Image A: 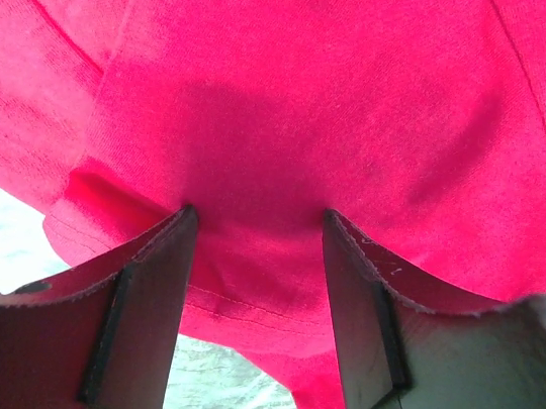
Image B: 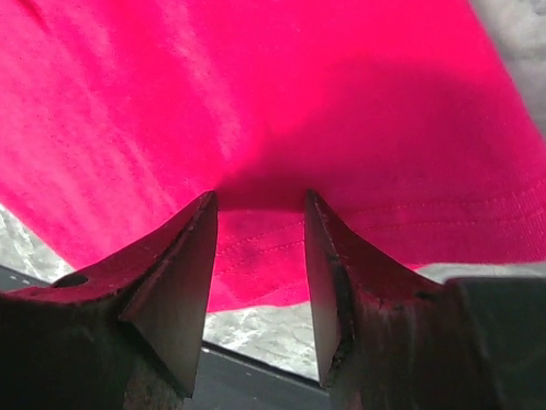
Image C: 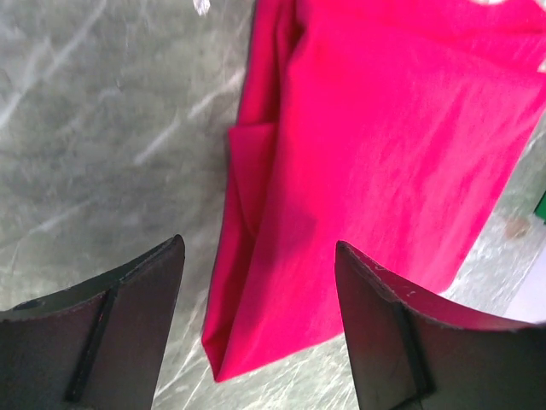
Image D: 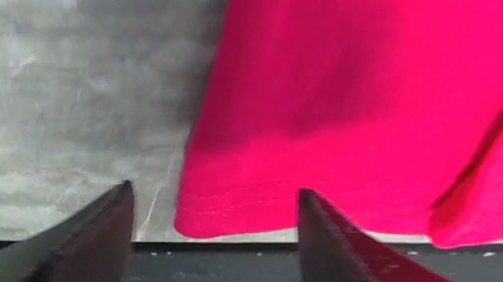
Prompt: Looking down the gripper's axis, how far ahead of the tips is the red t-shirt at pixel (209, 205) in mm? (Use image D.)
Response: around 15 millimetres

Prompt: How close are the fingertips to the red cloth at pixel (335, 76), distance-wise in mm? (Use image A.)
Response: around 59 millimetres

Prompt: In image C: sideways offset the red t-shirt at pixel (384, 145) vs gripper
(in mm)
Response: right 71 millimetres

